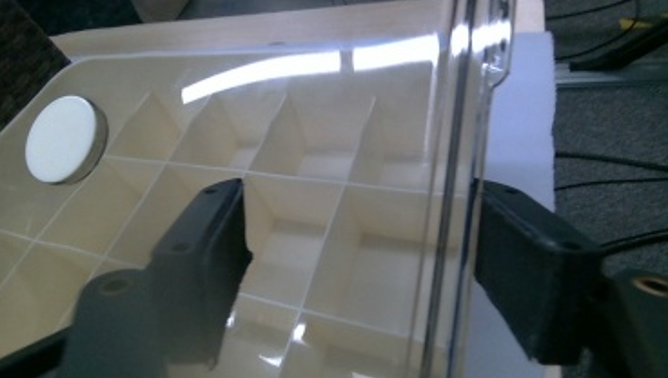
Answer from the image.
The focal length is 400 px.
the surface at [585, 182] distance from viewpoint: 96.5 centimetres
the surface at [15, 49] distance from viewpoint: 32.9 centimetres
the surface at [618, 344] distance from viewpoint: 6.1 centimetres
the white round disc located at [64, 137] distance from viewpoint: 25.4 centimetres
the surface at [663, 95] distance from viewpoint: 104.4 centimetres
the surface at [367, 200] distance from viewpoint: 19.6 centimetres
